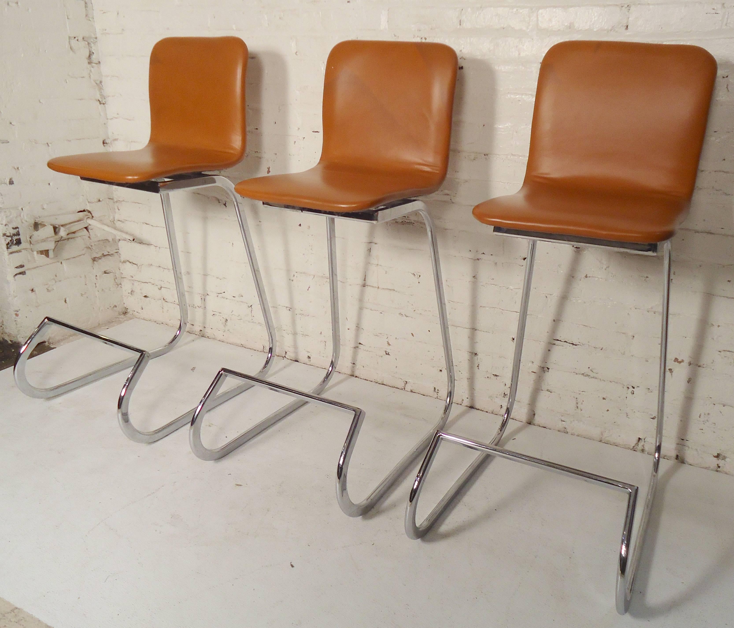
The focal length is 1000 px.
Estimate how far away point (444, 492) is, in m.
1.973
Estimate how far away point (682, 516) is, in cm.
190.9
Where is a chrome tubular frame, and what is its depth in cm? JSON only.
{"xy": [496, 450], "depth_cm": 180.0}
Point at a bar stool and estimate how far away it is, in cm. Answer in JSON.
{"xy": [603, 204], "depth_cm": 175.2}
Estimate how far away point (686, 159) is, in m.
1.796
